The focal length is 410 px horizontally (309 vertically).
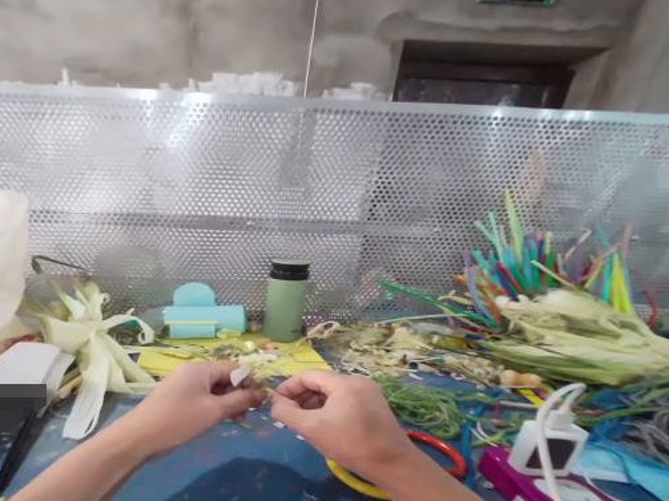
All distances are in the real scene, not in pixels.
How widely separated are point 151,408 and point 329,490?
0.605ft

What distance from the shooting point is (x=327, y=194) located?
2.647 ft

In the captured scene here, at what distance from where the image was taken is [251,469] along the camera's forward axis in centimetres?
31.5

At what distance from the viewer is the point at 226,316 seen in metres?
0.698

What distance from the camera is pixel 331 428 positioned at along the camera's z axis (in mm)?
263

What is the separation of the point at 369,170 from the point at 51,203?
21.75 inches

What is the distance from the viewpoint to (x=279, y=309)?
70.6 cm

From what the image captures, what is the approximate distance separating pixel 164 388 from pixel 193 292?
1.602 feet

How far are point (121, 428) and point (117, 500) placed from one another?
113 mm

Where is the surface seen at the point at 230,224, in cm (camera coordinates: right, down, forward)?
(-18.3, -6.0, 73.4)

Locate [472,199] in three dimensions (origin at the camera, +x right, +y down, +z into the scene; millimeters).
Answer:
(223, -104, 845)

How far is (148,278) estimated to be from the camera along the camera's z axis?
2.341ft

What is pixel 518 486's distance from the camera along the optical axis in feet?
1.069

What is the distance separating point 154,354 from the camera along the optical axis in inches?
22.06

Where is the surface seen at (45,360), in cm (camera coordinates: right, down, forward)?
(-33.4, 16.1, 40.0)

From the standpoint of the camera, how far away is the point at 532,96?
2925 mm

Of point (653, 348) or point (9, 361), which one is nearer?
point (9, 361)

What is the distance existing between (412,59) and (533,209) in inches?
80.31

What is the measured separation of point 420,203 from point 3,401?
2.515 feet
